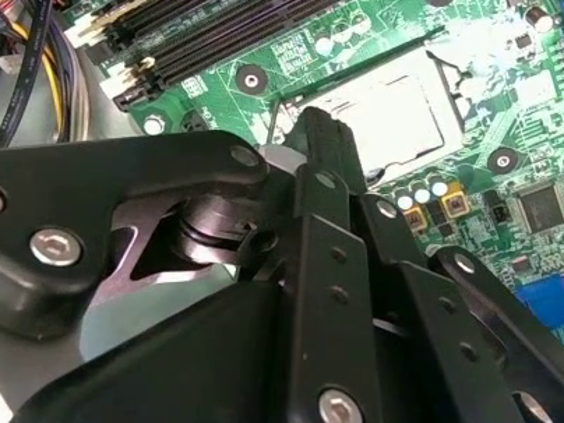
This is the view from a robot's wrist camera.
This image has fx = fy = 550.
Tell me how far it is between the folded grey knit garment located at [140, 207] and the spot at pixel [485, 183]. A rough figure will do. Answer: I can't tell, because I don't see any folded grey knit garment.
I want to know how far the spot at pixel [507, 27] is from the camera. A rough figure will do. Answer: 19 cm
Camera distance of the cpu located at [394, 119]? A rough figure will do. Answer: 21 cm
